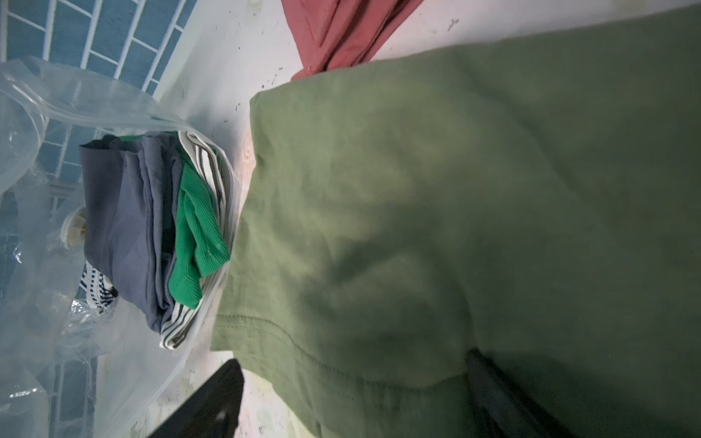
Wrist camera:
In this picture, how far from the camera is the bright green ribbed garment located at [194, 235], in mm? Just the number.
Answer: 230
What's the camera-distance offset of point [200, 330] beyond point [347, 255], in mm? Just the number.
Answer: 127
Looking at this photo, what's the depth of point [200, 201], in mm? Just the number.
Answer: 222
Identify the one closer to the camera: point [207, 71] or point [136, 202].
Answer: point [136, 202]
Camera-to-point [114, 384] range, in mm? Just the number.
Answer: 439
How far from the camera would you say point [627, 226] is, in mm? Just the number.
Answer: 75
